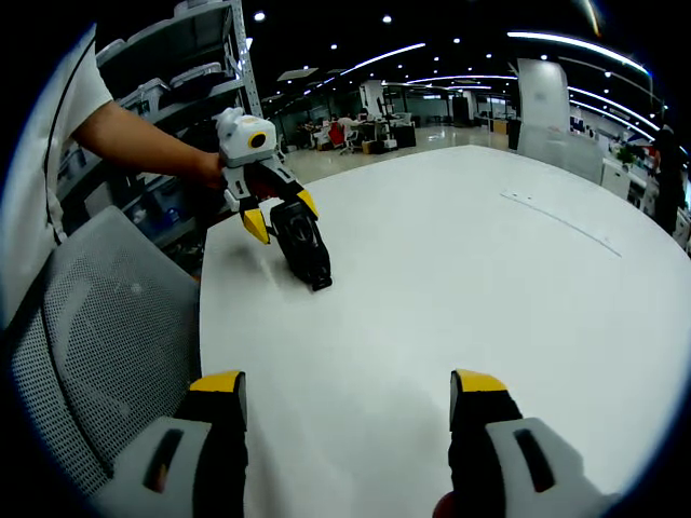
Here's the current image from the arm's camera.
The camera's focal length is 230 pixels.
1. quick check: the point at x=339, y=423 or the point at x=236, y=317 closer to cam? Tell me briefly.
The closer one is the point at x=339, y=423.
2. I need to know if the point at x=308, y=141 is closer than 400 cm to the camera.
no
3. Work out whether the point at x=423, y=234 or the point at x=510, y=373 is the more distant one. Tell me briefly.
Looks like the point at x=423, y=234.
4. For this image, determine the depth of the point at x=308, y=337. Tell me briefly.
Roughly 20.7 cm from the viewpoint.
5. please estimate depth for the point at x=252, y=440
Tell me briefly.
The point at x=252, y=440 sits about 12.8 cm away.
